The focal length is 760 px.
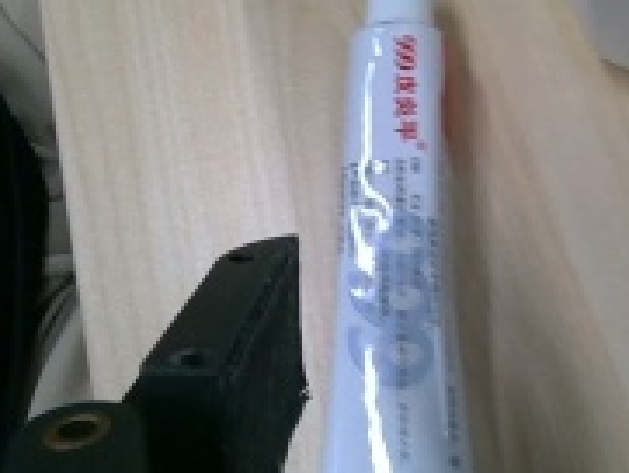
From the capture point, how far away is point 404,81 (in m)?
0.149

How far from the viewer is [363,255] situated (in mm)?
143

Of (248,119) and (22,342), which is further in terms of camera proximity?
(22,342)

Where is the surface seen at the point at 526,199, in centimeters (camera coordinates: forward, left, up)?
(15.4, -4.4, 0.8)

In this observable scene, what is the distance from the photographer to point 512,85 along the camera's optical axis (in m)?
0.163

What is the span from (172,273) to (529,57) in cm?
9.4

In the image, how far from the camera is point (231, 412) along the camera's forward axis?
73 millimetres

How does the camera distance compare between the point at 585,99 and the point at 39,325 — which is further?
the point at 39,325

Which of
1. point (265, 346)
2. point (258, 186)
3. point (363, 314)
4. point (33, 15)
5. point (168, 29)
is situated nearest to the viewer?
point (265, 346)

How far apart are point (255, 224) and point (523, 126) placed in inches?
2.49

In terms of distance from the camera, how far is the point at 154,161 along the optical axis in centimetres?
18.7

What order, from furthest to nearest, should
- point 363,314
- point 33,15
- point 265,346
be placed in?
point 33,15, point 363,314, point 265,346

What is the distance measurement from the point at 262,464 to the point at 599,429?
81 millimetres

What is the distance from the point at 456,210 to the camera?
15.9cm

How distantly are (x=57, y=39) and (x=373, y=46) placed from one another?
0.320 ft

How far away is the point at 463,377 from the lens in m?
0.148

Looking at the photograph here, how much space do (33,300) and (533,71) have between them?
0.633 ft

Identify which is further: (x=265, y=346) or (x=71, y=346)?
(x=71, y=346)

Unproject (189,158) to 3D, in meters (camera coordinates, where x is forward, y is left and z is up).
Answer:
(0.184, 0.029, 0.019)

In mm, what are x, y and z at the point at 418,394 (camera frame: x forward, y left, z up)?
(135, -19, -28)

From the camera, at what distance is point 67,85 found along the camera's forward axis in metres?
0.204

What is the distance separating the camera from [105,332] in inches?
7.00
